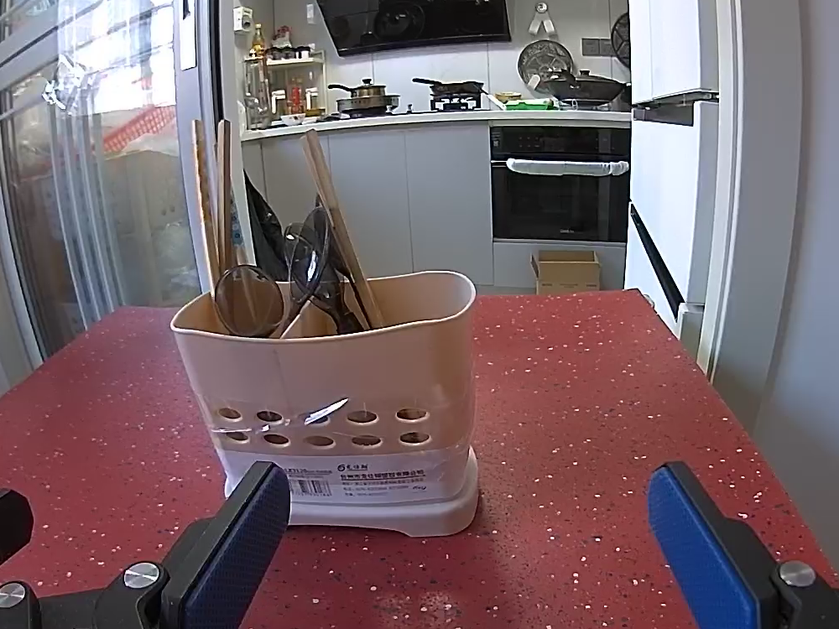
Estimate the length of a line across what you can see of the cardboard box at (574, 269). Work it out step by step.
True span: about 24.5 cm
Edges: (534, 273), (599, 268)
Apparent span = sqrt((599 - 534)^2 + (273 - 268)^2) = 65 px
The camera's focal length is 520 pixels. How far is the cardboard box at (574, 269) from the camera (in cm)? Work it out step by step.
Distance from the camera = focal length * true span / apparent span = 520 * 24.5 / 65 = 196.0 cm
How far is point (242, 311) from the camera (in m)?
0.29
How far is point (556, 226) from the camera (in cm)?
198.5
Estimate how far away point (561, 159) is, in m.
1.87
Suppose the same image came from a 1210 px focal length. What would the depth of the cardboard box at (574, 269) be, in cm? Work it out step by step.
Distance from the camera = focal length * true span / apparent span = 1210 * 24.5 / 65 = 456.1 cm
